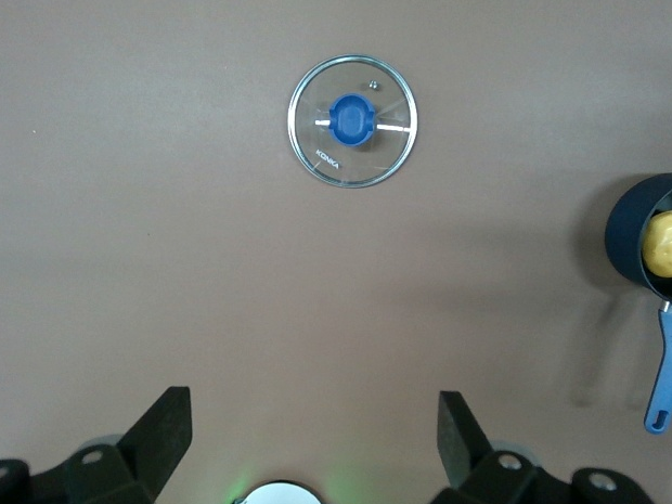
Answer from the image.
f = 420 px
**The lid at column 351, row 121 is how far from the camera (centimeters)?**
51.4 centimeters.

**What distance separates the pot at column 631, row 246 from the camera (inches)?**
20.3 inches.

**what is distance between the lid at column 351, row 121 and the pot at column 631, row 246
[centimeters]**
38.2 centimeters.

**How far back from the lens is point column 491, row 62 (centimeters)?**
54.6 centimeters.

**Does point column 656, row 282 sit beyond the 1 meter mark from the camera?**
No.

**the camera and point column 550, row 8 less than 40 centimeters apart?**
No.

